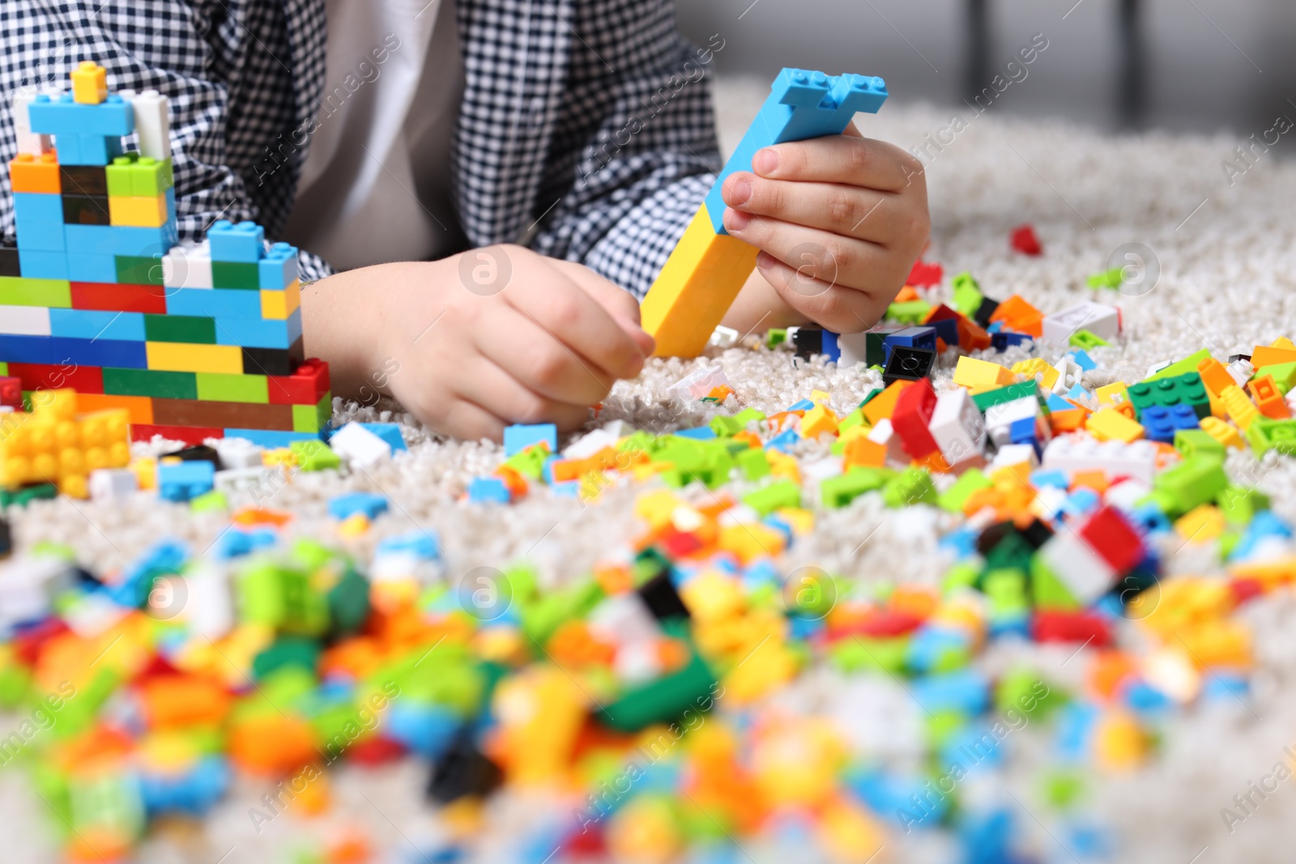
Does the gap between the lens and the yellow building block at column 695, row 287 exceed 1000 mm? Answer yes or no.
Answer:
no
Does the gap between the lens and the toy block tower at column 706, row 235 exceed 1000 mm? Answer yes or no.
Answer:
no
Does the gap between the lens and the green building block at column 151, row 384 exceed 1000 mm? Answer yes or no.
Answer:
no
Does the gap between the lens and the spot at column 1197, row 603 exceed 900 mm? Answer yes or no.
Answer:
no
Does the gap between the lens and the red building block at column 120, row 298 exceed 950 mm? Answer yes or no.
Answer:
no
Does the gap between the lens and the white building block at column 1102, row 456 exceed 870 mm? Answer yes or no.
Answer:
no
